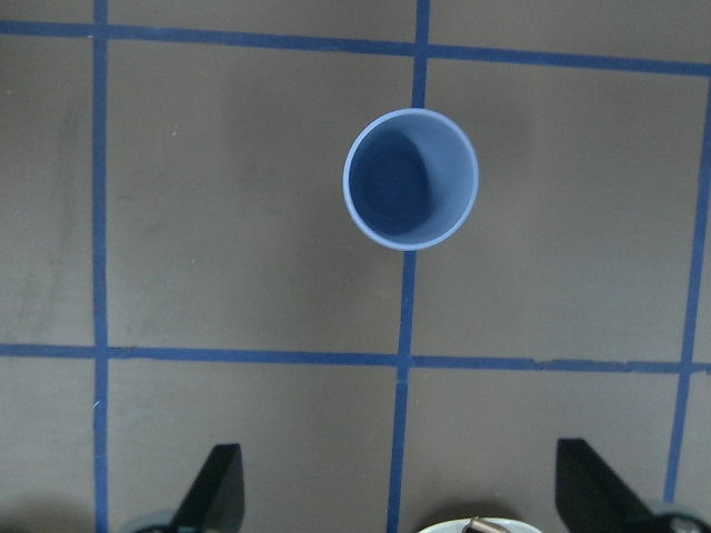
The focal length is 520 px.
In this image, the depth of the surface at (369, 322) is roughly 411 mm.
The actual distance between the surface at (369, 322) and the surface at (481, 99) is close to 193 mm.
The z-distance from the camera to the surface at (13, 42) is 372 mm.
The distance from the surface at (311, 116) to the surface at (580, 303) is 260 mm.
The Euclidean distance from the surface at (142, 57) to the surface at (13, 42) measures 93 mm.
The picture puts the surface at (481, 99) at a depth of 395 mm.
